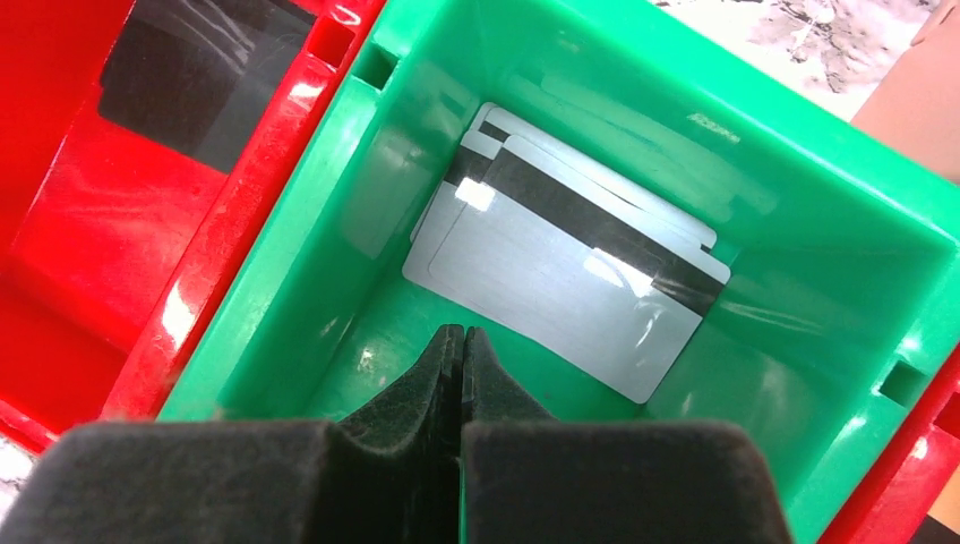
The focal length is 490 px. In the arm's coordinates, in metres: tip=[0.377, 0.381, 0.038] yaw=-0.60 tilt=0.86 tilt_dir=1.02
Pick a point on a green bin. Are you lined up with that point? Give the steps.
Green bin: at (283, 261)
Spot straight below the gripper: (470, 330)
Gap right in the picture ≈ -0.029 m
Gap up in the picture ≈ 0.023 m
Picture right, in the arm's axes = (cos(yaw), sin(yaw)) = (cos(-0.60), sin(-0.60)) = (0.825, -0.565)
Picture up, in the arm's axes = (-sin(yaw), cos(yaw)) = (0.565, 0.825)
Move = gap right × picture right + gap up × picture up = -0.029 × (0.825, -0.565) + 0.023 × (0.565, 0.825) = (-0.011, 0.035) m
New position = tip + move = (0.377, 0.381) + (-0.011, 0.035) = (0.366, 0.416) m
Distance to move = √((-0.011)² + 0.035²) = 0.037 m
Lined up (within 0.02 m)? 0.037 ≥ 0.02, so no
